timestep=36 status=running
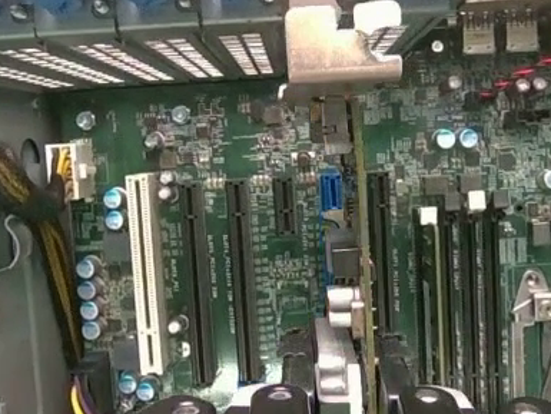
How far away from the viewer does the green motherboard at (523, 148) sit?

The depth is 0.241 m.

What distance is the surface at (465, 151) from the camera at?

Depth: 0.242 m.

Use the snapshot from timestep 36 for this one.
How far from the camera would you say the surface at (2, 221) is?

It's about 0.206 m away.

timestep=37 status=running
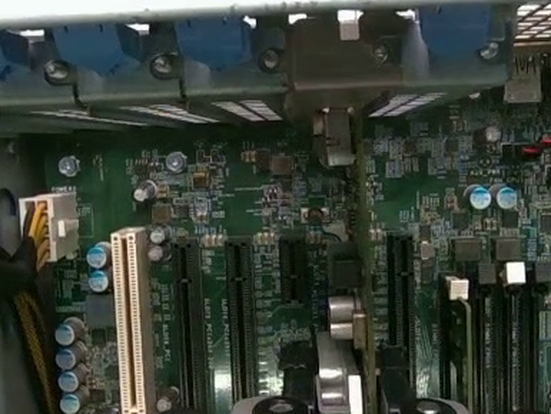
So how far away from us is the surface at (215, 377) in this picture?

Approximately 0.225 m.

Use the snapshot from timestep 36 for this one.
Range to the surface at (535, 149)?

The camera is 0.241 m from the surface at (535, 149).

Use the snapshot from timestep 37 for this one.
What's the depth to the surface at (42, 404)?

It's 0.224 m away.

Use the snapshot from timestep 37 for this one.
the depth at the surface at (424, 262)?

Approximately 0.215 m.

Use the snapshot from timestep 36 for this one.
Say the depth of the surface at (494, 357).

It's 0.249 m away.

